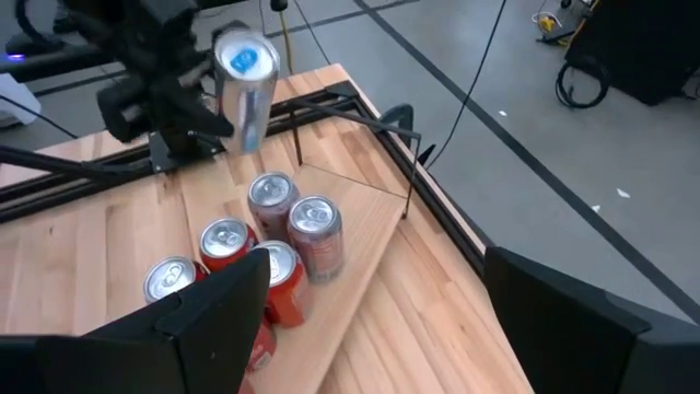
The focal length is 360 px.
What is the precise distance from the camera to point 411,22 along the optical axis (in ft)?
8.830

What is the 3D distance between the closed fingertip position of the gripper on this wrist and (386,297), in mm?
430

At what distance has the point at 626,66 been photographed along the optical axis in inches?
76.92

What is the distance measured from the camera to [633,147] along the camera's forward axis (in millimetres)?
1813

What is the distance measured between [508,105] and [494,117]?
14.8cm

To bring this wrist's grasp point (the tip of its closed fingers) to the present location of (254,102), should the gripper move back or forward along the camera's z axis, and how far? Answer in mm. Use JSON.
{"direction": "forward", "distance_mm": 222}

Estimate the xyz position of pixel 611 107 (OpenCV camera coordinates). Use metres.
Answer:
(1.517, -0.523, 2.008)

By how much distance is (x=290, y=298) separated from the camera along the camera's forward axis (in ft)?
1.251

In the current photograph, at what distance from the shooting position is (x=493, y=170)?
1.756 metres

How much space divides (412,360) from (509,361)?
12.5cm

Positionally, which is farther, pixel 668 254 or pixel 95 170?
pixel 668 254

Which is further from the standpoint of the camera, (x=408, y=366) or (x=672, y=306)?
(x=672, y=306)

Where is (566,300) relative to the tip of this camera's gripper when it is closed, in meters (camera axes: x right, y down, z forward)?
(0.034, 0.002, -0.038)

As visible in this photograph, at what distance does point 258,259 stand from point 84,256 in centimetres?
63.8

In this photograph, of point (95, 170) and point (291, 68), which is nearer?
point (95, 170)

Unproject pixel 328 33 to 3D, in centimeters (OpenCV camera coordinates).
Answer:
(-14.0, -123.3, 262.8)

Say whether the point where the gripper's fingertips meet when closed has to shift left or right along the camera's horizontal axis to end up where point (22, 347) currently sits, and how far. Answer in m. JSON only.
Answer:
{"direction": "left", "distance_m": 0.043}

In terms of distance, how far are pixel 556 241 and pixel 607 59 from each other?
123.7cm

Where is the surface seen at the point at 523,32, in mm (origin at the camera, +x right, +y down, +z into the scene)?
(1278, -1211, 2550)

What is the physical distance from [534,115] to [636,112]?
56.8 cm

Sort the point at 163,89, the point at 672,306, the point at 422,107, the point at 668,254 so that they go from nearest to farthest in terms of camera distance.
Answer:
the point at 163,89, the point at 672,306, the point at 668,254, the point at 422,107

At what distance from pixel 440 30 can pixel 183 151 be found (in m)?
2.462

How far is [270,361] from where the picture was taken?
0.428 metres

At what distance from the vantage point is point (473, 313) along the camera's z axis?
1.634 ft

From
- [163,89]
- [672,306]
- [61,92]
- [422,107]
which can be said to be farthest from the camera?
[61,92]

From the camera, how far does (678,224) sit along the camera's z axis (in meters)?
1.524

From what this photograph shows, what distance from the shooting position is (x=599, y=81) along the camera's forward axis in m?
1.998
